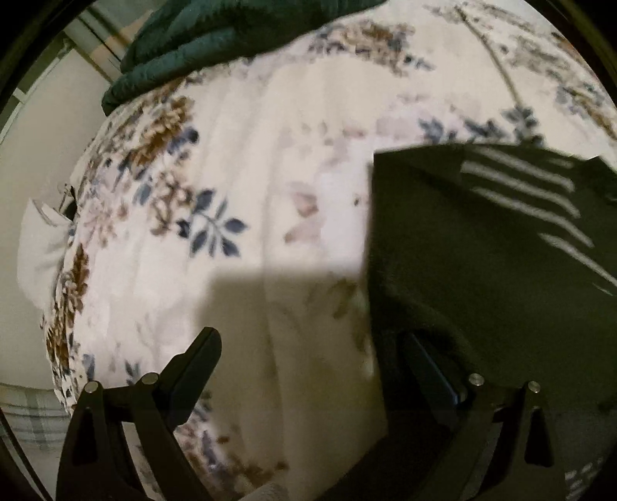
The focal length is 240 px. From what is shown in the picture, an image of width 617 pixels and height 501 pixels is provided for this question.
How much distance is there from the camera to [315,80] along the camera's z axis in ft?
0.66

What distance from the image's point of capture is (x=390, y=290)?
122 millimetres

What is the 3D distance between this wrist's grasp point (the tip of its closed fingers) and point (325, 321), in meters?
0.009

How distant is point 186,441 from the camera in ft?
0.42

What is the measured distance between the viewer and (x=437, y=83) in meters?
0.17

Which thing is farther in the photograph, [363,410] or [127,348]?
[127,348]

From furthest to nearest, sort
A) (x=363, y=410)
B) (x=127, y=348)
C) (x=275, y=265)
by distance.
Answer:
1. (x=127, y=348)
2. (x=275, y=265)
3. (x=363, y=410)

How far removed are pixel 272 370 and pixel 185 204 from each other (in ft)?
0.54

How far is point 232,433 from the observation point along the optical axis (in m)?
0.12

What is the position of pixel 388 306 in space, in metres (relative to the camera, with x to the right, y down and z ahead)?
(0.042, 0.025, 0.120)

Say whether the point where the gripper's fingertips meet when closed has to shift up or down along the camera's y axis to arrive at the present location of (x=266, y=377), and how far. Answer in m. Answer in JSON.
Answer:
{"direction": "down", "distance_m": 0.037}

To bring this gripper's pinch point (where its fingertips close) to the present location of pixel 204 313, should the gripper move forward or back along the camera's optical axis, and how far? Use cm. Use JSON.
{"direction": "forward", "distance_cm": 2.5}

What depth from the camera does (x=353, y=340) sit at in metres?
0.12

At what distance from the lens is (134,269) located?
193 mm

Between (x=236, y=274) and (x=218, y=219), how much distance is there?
0.05 m

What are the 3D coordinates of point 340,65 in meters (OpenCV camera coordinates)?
(0.035, -0.227, 0.204)

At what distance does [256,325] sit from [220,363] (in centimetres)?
4.0

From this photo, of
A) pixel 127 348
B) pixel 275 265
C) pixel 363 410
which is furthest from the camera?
pixel 127 348

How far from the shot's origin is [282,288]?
14.4 centimetres

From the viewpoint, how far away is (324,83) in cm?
19.7

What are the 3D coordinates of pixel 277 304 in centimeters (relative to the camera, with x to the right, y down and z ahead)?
(-2.0, 2.7, 14.2)

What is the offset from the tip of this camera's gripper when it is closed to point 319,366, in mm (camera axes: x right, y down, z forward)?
(5, 25, -6)

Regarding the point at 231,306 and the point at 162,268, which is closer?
the point at 231,306

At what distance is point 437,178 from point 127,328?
0.968 feet

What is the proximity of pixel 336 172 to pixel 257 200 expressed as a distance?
62 mm

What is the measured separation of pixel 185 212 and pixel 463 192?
0.22 m
